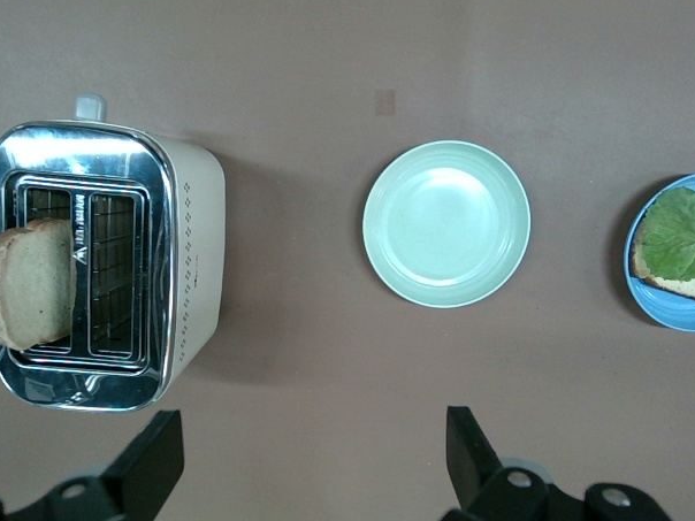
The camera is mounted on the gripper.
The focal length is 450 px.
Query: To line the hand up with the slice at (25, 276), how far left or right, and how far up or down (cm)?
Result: left by 24.1cm / up by 2.5cm
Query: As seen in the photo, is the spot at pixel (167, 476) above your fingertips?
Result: no
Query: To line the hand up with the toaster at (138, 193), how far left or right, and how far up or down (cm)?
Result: left by 15.7cm / up by 9.0cm
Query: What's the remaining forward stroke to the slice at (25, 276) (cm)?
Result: 18.5cm
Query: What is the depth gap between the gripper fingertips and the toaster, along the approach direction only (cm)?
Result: 20.3cm
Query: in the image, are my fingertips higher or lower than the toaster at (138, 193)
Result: lower
